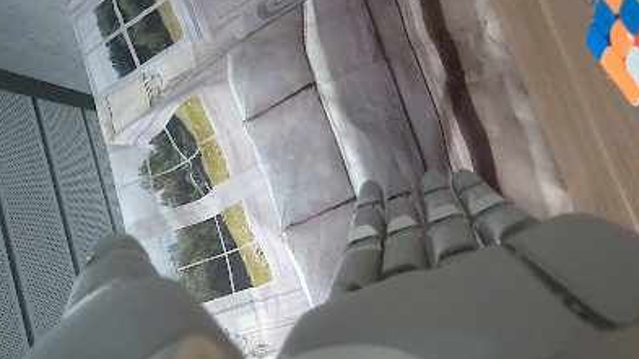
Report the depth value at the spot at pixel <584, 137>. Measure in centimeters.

Estimated at 39.5 centimeters.

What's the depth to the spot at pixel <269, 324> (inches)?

About 26.6 inches.

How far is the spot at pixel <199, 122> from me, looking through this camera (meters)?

0.681 meters, roughly.

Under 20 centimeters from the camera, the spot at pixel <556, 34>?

No.

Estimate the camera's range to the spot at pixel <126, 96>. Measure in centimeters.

It's about 83.5 centimeters away.

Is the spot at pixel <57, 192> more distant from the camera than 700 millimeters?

Yes.

